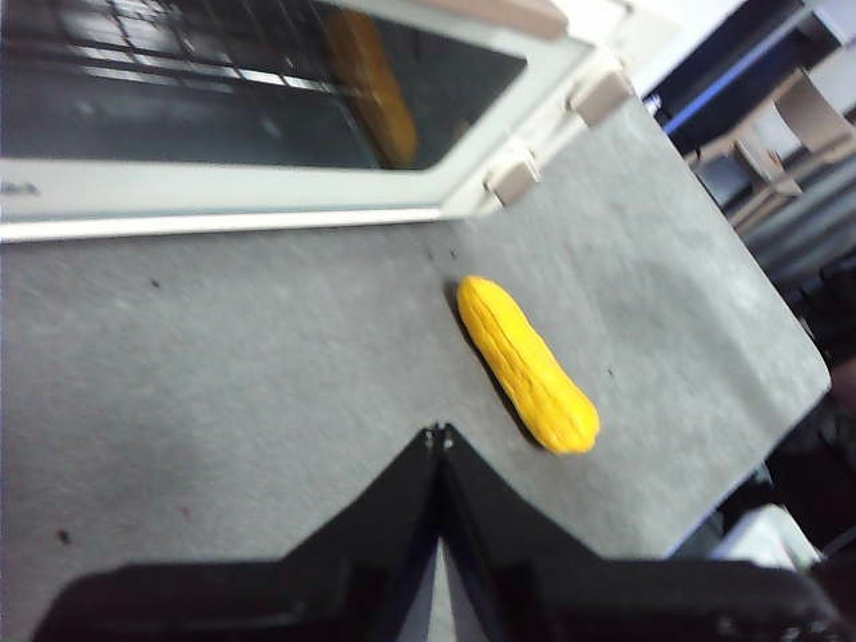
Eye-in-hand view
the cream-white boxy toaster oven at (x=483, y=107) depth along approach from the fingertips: 24.9cm
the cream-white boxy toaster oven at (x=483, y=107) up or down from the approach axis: Up
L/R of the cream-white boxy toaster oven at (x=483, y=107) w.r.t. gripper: Right
